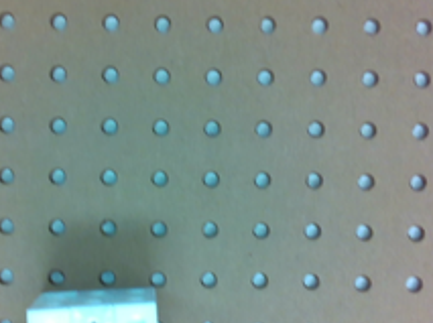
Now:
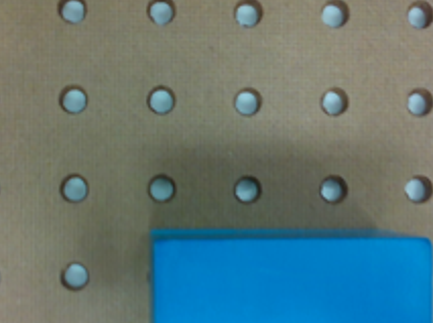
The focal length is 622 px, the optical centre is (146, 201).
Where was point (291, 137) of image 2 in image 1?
out of view
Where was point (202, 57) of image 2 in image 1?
[334, 307]
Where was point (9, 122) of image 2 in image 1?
out of view
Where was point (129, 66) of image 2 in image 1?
[291, 311]
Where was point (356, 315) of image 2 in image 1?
out of view
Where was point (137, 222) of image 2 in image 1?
out of view
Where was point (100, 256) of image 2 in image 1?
out of view
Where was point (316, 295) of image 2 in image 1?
out of view
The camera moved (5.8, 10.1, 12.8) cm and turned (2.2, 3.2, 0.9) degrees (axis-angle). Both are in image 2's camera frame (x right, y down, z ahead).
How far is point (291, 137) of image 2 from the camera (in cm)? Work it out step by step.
Match in image 1: out of view, so can't triangulate
Estimated depth ≈ 17.6 cm
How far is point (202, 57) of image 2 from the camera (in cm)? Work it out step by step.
Match in image 1: (334, 307)
Lens distortion: small
Without the rotation = (334, 307) rotated by (-2.2, -3.2, -0.9) degrees = (300, 327)
Shift in y = 327 - 57 = 270 px
Pixels from centre = 327 - 201 = 126 px
Depth = (focal length · move down - pixels from centre · move ahead) / shift = (622 · 10.1 - 126 · 12.8) / 270 = (6282.2 - 1612.8) / 270 = 4669.4 / 270 = 17.3 cm
